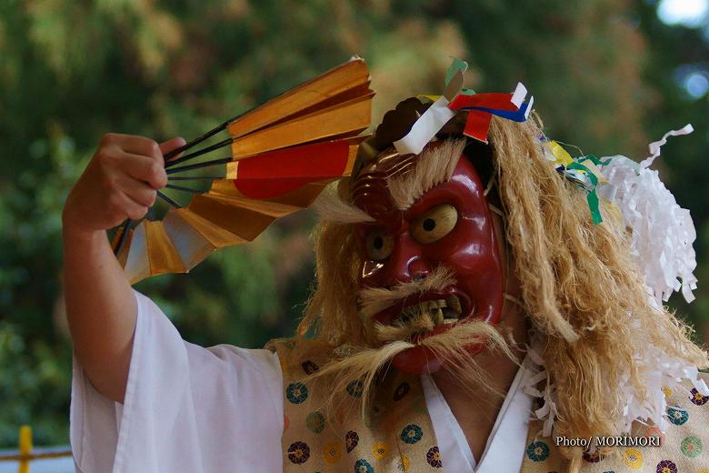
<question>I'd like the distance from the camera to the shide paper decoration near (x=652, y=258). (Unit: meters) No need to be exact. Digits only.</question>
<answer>1.4</answer>
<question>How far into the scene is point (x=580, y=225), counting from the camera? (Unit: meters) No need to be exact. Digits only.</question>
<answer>1.4</answer>
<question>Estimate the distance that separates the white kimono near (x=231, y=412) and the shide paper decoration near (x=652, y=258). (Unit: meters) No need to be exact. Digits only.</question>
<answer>0.5</answer>
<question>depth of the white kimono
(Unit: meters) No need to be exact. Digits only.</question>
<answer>1.4</answer>
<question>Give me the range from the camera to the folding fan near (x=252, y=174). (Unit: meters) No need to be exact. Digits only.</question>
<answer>1.3</answer>
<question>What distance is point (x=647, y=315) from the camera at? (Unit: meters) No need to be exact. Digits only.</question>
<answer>1.4</answer>
